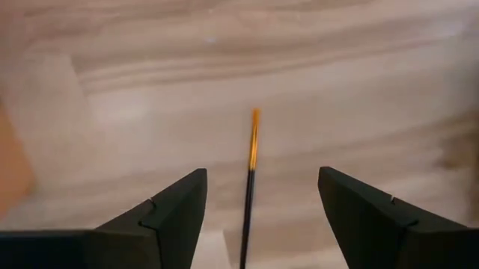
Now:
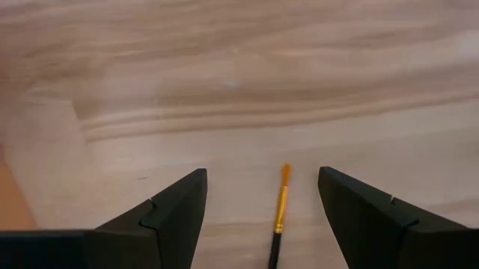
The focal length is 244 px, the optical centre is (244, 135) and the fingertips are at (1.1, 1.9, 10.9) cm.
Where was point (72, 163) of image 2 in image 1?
[71, 115]
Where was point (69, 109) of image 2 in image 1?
[68, 65]
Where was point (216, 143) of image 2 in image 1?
[198, 92]
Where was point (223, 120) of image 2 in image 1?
[203, 72]
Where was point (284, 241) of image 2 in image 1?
[257, 178]
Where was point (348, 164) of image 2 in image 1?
[303, 108]
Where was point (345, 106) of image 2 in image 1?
[299, 58]
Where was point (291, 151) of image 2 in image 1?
[258, 97]
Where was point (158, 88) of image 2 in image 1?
[148, 45]
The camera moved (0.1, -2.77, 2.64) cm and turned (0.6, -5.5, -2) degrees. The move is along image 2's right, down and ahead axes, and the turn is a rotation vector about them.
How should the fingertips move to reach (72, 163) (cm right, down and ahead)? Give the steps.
In image 1: (71, 115)
Lens distortion: small
With the camera's turn undone = (71, 115) rotated by (-0.6, 5.5, 2) degrees = (105, 113)
Disparity in y = 113 - 163 = -50 px
Pixels from centre = 113 - 135 = -22 px
Depth = (focal length * move down - pixels from centre * move ahead) / disparity = (244 * (-2.77) - (-22) * 2.64) / (-50) = (-675.88 - (-58.08)) / (-50) = -617.8 / (-50) = 12.4 cm
Right of the camera ~ -8.9 cm
Down from the camera ~ 1.5 cm
Offset = (right, down, depth) - fingertips = (-8.9, 1.5, 12.4) - (1.1, 1.9, 10.9) = (-10.0, -0.4, 1.5) cm
Is that point where the fingertips would close? no
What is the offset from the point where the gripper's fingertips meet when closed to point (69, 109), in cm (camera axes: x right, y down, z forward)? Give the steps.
In image 1: (68, 65)
Lens distortion: small
With the camera's turn undone = (68, 65) rotated by (-0.6, 5.5, 2) degrees = (104, 67)
Disparity in y = 67 - 109 = -42 px
Pixels from centre = 67 - 135 = -68 px
Depth = (focal length * move down - pixels from centre * move ahead) / disparity = (244 * (-2.77) - (-68) * 2.64) / (-42) = (-675.88 - (-179.52)) / (-42) = -496.36 / (-42) = 11.8 cm
Right of the camera = (x - centre x) * depth / focal length = (69 - 244) * 11.8 / 244 = -8.5 cm
Down from the camera = (y - centre y) * depth / focal length = (109 - 135) * 11.8 / 244 = -1.3 cm
Offset = (right, down, depth) - fingertips = (-8.5, -1.3, 11.8) - (1.1, 1.9, 10.9) = (-9.6, -3.2, 0.9) cm
Is that point where the fingertips would close? no
